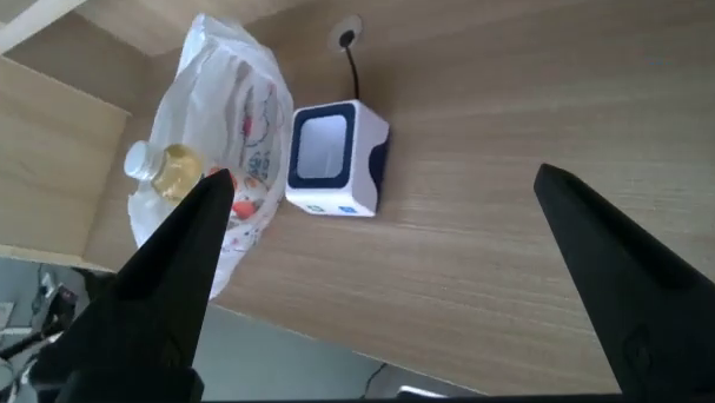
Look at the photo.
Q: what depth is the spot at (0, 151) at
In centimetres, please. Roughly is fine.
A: ~68 cm
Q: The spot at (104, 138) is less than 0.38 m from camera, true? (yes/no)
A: no
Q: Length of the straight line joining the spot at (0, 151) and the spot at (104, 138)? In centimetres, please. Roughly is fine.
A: ~17 cm
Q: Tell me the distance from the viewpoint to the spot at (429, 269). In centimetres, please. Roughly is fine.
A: ~37 cm
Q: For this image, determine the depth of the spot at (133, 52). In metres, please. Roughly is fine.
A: ~0.82 m
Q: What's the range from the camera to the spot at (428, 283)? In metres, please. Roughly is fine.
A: ~0.37 m
